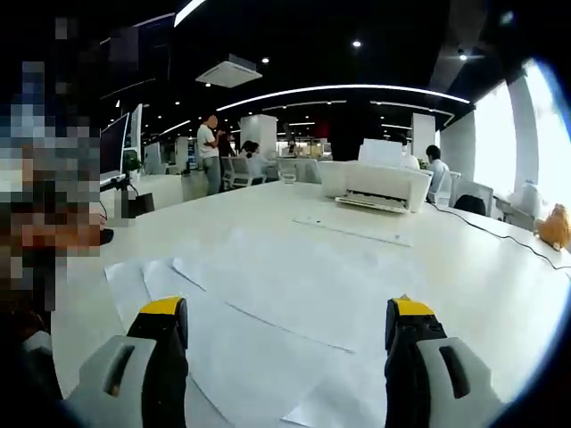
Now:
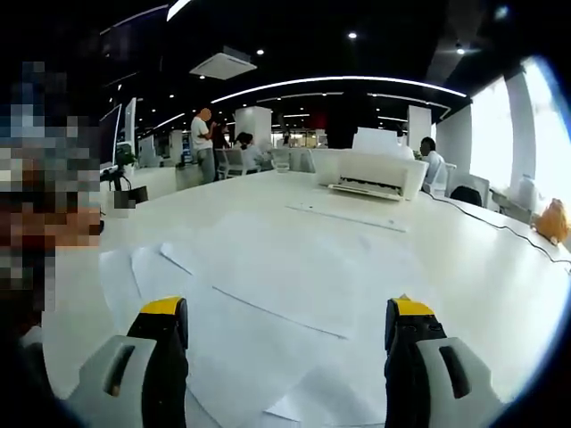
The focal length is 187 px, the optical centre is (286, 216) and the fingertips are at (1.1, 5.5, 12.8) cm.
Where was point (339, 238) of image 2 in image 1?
[346, 254]
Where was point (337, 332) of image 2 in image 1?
[343, 346]
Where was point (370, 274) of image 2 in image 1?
[376, 289]
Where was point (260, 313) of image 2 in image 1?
[271, 328]
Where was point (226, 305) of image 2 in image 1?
[238, 321]
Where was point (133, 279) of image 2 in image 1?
[146, 292]
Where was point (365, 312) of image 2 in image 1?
[370, 326]
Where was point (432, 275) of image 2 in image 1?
[435, 288]
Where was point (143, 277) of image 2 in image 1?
[156, 291]
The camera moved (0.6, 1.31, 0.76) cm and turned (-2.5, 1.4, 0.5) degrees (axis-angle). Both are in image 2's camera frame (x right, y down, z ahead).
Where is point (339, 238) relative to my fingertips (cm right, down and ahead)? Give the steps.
In image 1: (346, 254)
Lens distortion: small
Corrected for the turn = (346, 254) rotated by (2.5, -1.4, -0.5) degrees = (341, 245)
Parallax in y = 245 - 238 = 7 px, too small to triangulate
Depth: about 30.7 cm
Right of the camera: about 9.0 cm
Down from the camera: about 3.8 cm
From the fingertips = (right, down, depth) - fingertips = (9.0, 3.8, 30.7) - (1.1, 5.5, 12.8) = (7.9, -1.7, 17.9) cm
Between the fingers? no
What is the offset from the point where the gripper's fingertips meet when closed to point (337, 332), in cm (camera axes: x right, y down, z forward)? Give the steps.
In image 1: (343, 346)
Lens distortion: too large to triangulate
Depth: about 13.7 cm
Right of the camera: about 4.5 cm
Down from the camera: about 10.2 cm
From the fingertips = (right, down, depth) - fingertips = (4.5, 10.2, 13.7) - (1.1, 5.5, 12.8) = (3.4, 4.7, 0.9) cm
Between the fingers? no
